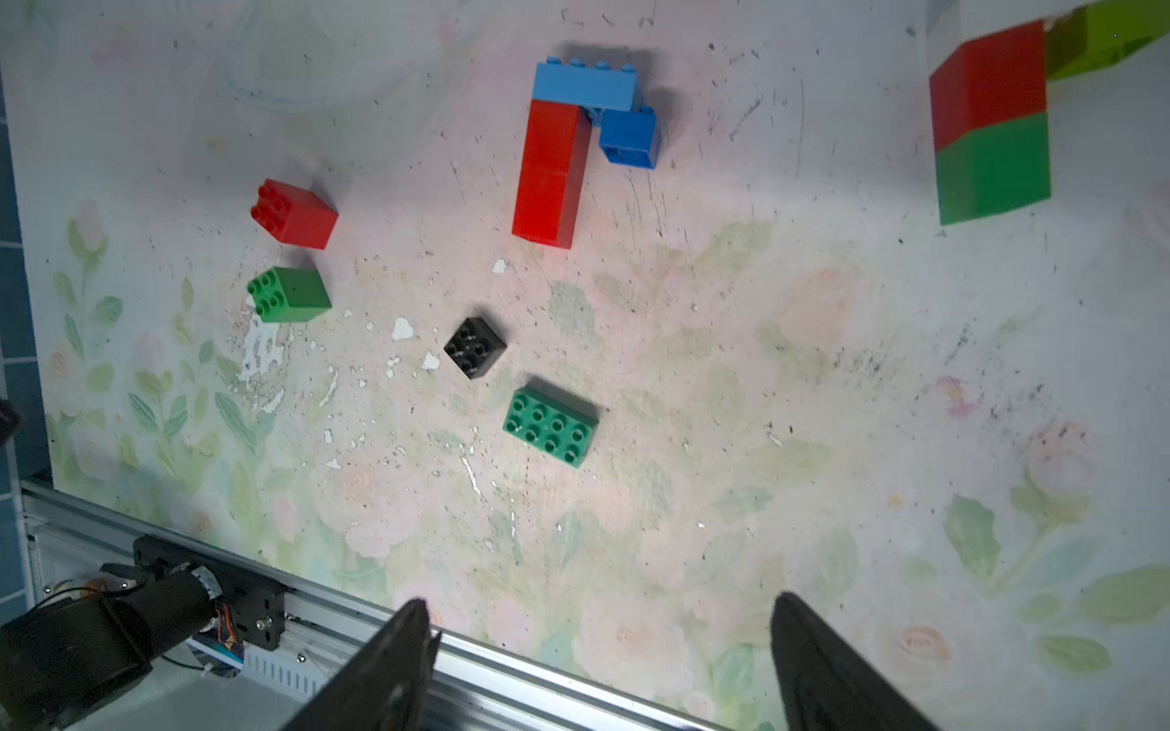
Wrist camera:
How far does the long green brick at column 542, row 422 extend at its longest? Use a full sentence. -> Physically, the long green brick at column 542, row 422 is about 62 millimetres in length.
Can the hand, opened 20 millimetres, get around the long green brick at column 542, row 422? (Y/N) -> N
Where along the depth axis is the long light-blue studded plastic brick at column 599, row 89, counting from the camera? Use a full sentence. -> From where the picture was taken, the long light-blue studded plastic brick at column 599, row 89 is about 248 millimetres away.
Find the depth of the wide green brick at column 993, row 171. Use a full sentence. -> The distance from the camera to the wide green brick at column 993, row 171 is 206 millimetres.
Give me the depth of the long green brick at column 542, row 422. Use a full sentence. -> The camera is separated from the long green brick at column 542, row 422 by 300 millimetres.
